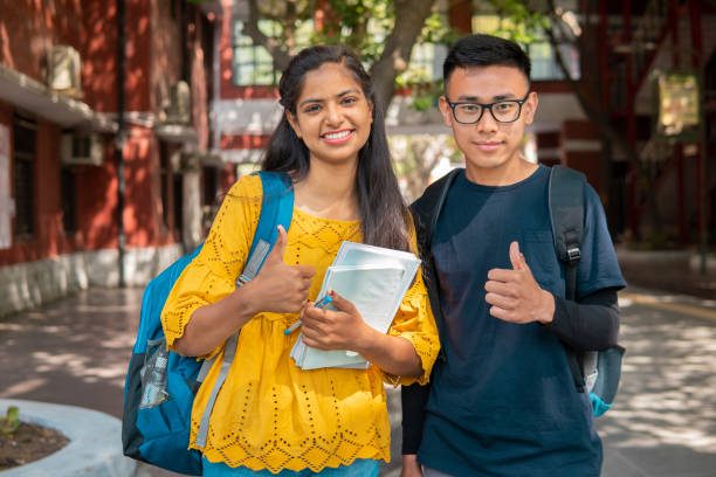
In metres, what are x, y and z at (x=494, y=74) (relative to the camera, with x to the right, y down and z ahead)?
(0.39, -0.47, 2.19)

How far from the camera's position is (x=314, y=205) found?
7.16ft

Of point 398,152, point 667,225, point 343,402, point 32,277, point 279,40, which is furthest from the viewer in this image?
point 398,152

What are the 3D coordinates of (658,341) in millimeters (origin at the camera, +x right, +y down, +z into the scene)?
(3365, 1161, 8578)

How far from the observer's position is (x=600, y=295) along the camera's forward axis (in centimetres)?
209

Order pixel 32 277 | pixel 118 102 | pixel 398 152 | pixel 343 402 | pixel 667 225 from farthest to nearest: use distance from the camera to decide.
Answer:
pixel 398 152
pixel 667 225
pixel 118 102
pixel 32 277
pixel 343 402

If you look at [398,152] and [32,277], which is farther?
[398,152]

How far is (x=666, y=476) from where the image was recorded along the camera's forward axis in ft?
14.2

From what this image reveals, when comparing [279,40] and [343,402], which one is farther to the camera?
[279,40]

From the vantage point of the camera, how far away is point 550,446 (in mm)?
2049

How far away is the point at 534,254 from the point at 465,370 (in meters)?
0.38

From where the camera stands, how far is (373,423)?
2111 millimetres

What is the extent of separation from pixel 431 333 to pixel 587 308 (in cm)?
43

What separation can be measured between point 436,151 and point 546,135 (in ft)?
40.0

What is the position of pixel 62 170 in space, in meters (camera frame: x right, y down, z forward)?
(-5.91, -1.37, 15.30)

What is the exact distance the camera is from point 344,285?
76.7 inches

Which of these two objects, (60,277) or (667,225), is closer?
(60,277)

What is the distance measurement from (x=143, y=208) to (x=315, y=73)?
15.2m

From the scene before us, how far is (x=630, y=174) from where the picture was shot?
81.0 ft

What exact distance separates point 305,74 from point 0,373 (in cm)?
644

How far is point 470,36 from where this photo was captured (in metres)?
2.24

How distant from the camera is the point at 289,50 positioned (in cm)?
869

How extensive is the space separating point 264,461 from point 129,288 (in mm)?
14630
